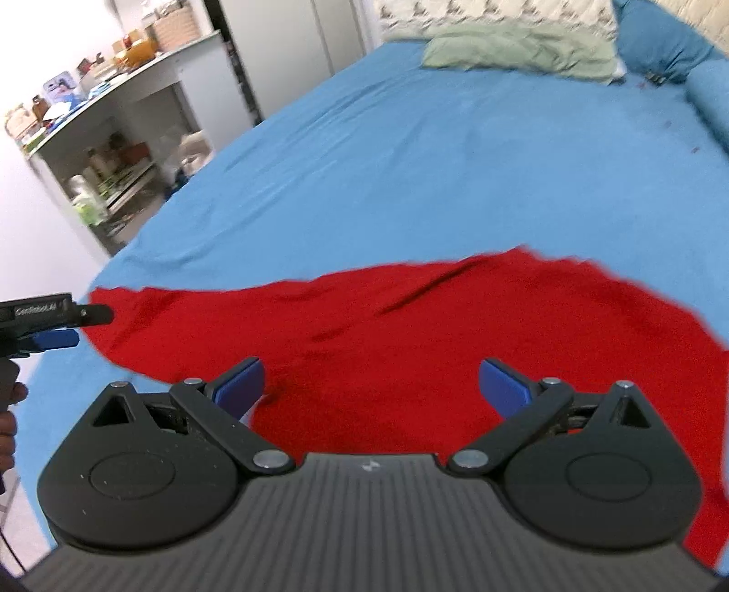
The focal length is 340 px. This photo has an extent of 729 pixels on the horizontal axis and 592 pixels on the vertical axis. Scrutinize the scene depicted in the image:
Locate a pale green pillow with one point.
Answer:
(520, 49)

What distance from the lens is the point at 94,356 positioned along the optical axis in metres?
0.387

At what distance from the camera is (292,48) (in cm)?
97.9

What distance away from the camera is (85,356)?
15.34 inches

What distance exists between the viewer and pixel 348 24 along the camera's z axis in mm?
1197

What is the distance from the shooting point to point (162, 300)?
1.374 feet

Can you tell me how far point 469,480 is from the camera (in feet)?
0.173

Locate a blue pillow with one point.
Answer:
(656, 43)

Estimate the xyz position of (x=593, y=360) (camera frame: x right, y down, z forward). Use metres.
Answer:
(0.212, 0.065, 0.264)

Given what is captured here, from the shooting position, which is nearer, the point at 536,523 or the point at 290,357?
the point at 536,523

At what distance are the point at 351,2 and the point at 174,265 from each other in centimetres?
151.0

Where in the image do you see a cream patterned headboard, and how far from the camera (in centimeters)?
[479, 11], 91.6 centimeters

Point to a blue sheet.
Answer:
(410, 150)

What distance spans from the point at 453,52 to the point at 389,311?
1002mm

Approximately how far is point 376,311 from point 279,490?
298 mm

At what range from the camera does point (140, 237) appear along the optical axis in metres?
0.550

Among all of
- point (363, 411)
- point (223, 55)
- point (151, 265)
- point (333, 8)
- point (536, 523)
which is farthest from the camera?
point (333, 8)

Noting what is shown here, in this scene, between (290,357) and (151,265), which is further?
(151,265)

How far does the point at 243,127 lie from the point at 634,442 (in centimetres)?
110.1

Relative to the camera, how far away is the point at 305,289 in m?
0.380

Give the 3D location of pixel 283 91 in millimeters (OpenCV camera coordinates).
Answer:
(-305, -706, 1010)

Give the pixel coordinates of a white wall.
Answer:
(27,59)
